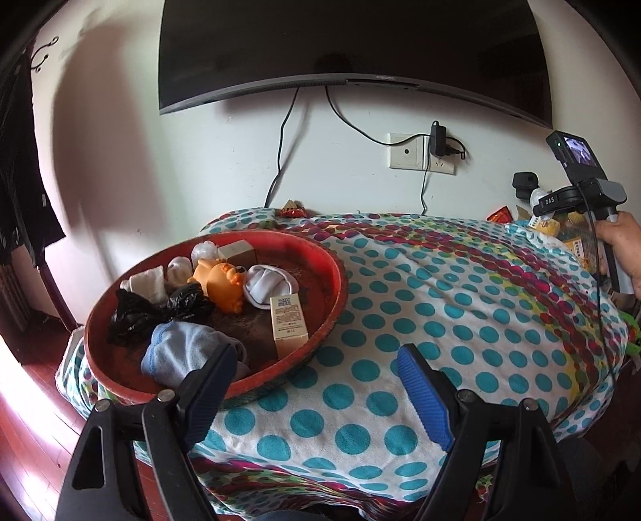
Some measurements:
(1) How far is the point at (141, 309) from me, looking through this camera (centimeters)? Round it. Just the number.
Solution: 21
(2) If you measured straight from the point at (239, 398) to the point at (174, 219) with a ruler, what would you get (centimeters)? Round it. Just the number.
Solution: 64
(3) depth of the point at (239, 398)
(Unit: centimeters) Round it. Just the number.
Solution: 15
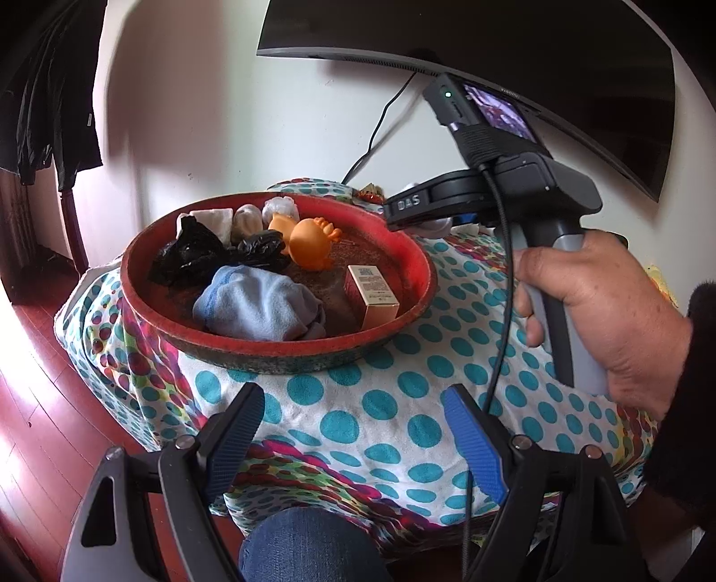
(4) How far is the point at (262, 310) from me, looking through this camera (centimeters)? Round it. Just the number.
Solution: 17
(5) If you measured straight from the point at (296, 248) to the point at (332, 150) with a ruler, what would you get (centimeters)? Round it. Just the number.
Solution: 39
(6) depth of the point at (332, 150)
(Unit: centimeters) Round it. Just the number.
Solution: 54
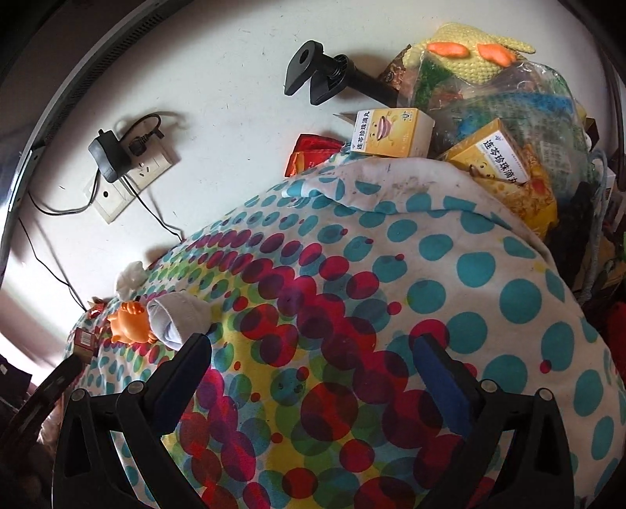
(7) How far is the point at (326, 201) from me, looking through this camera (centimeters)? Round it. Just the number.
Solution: 25
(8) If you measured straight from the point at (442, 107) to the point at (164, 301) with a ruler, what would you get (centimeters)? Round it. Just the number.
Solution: 35
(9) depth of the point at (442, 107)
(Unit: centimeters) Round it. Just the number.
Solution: 21
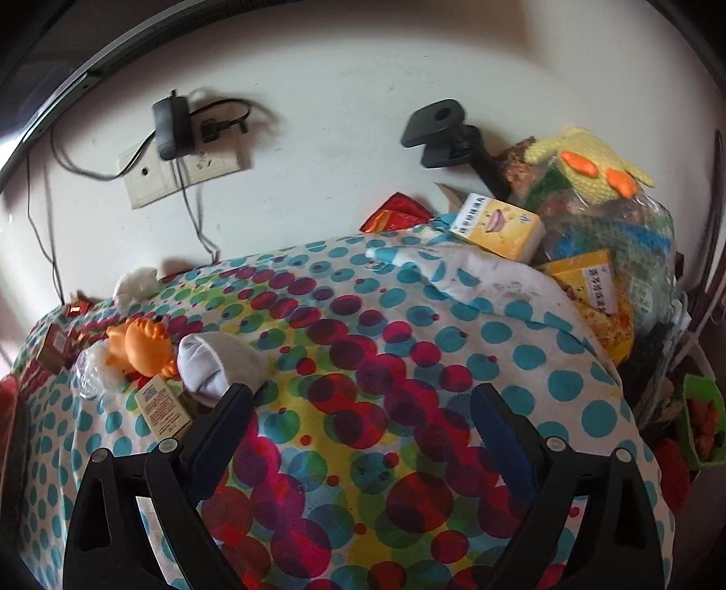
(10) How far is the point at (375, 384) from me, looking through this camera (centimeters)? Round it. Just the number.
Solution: 18
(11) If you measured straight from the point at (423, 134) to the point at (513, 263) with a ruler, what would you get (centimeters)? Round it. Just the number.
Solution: 15
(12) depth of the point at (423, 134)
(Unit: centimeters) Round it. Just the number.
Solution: 24
